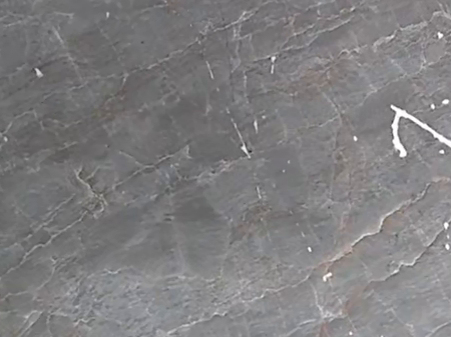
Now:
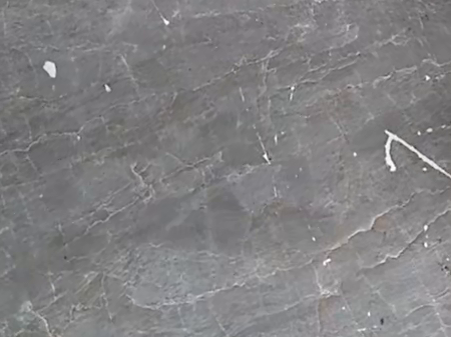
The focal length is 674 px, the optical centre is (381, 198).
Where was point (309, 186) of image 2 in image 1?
[300, 183]
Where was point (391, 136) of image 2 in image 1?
[398, 112]
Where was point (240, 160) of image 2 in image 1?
[212, 155]
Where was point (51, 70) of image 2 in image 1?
out of view
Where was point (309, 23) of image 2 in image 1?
out of view
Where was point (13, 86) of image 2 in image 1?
out of view
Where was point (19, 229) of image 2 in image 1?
out of view
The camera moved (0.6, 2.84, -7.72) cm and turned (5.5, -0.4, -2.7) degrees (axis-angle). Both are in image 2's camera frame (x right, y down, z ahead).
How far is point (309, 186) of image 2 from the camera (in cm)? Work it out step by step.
Same point in image 1: (300, 183)
Lens distortion: small
Corrected for the turn = (300, 183) rotated by (-5.5, 0.4, 2.7) degrees = (304, 244)
Shift in y = 244 − 186 = 58 px
Pixels from centre = 244 − 198 = 46 px
Depth = (focal length × move down − pixels from centre × move ahead) ÷ shift = (674 × 2.84 − 46 × (-7.72)) ÷ 58 = (1914.16 − (-355.12)) ÷ 58 = 2269.28 ÷ 58 = 39.1 cm
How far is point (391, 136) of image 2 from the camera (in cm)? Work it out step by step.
Same point in image 1: (398, 112)
Lens distortion: small, but non-square pixels can throw off triangulation
Depth by eye ≈ 41.1 cm
